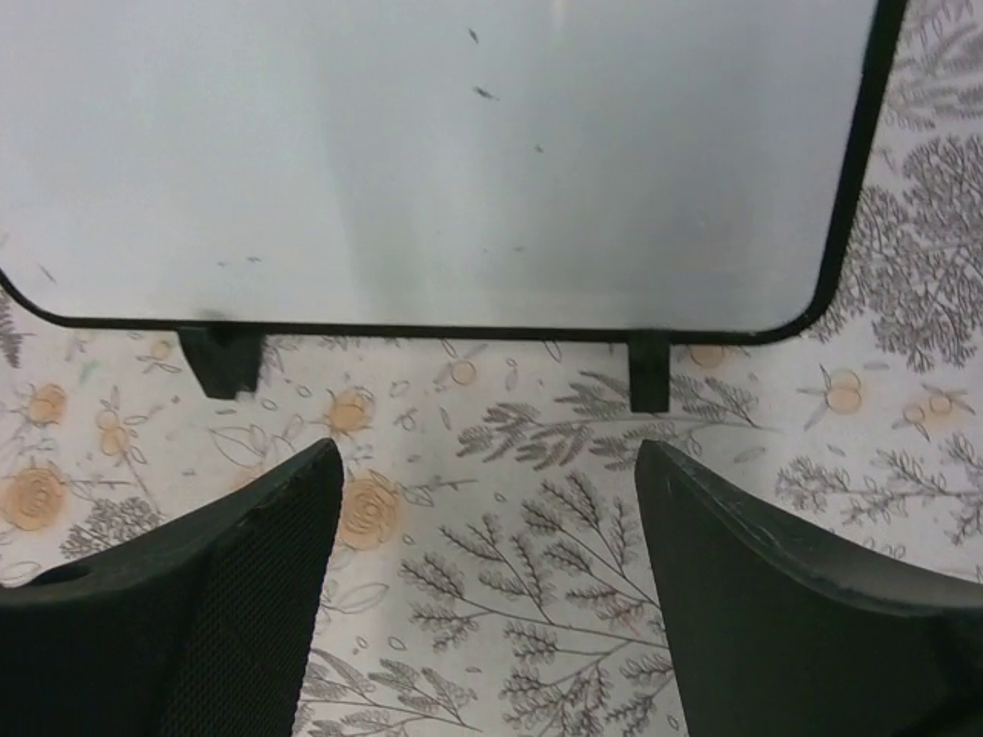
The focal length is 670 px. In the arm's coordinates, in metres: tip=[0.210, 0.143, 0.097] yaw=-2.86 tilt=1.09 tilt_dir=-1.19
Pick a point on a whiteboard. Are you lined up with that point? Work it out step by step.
Whiteboard: at (323, 161)
Spot straight below the gripper: (545, 479)
Gap right in the picture ≈ -0.051 m
Gap up in the picture ≈ 0.086 m
Picture right, in the arm's axes = (cos(yaw), sin(yaw)) = (cos(-2.86), sin(-2.86)) = (-0.961, -0.278)
Picture up, in the arm's axes = (-sin(yaw), cos(yaw)) = (0.278, -0.961)
Move = gap right × picture right + gap up × picture up = -0.051 × (-0.961, -0.278) + 0.086 × (0.278, -0.961) = (0.073, -0.068) m
Target = tip + move = (0.210, 0.143) + (0.073, -0.068) = (0.283, 0.075) m
Distance to move = √(0.073² + (-0.068)²) = 0.100 m
Lined up (within 0.02 m)? 0.100 ≥ 0.02, so no
